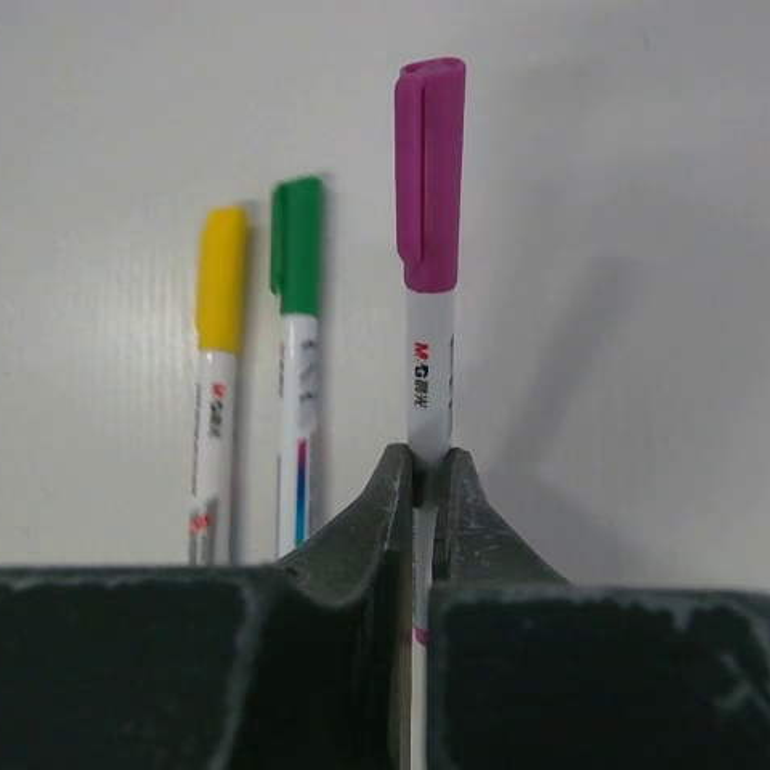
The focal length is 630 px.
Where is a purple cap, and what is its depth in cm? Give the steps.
Location: (429, 87)
Endpoints: (429, 60), (429, 292)
Apparent span = 292 - 60 = 232 px
True span ≈ 4.0 cm
Distance from the camera = focal length × true span / apparent span = 630 × 4.0 / 232 = 10.9 cm
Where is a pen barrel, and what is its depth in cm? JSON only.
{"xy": [215, 380], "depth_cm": 17.6}
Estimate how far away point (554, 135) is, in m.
0.189
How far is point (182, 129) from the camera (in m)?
0.193
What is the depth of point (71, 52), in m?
0.197
